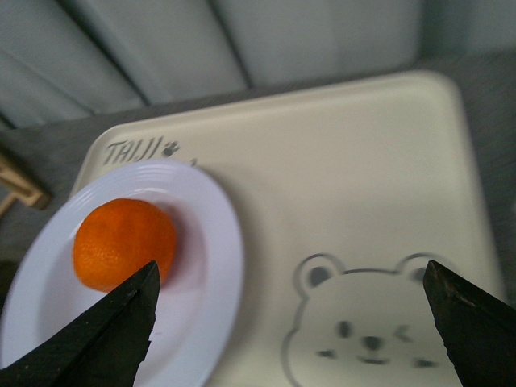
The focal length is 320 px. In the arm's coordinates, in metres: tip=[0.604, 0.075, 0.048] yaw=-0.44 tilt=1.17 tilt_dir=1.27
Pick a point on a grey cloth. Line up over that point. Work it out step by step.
Grey cloth: pixel (52, 149)
Spot straight below the gripper: (334, 354)
Gap right in the image ≈ -0.339 m
Gap up in the image ≈ 0.258 m
Image right, in the arm's axes = (cos(yaw), sin(yaw)) = (cos(-0.44), sin(-0.44)) = (0.905, -0.426)
Image up, in the arm's axes = (-sin(yaw), cos(yaw)) = (0.426, 0.905)
Move = gap right × image right + gap up × image up = -0.339 × (0.905, -0.426) + 0.258 × (0.426, 0.905) = (-0.197, 0.378) m
Goal = tip + move = (0.604, 0.075) + (-0.197, 0.378) = (0.407, 0.453) m
Distance to move = √((-0.197)² + 0.378²) = 0.426 m
Lined up already (within 0.02 m)? 0.426 ≥ 0.02, so no
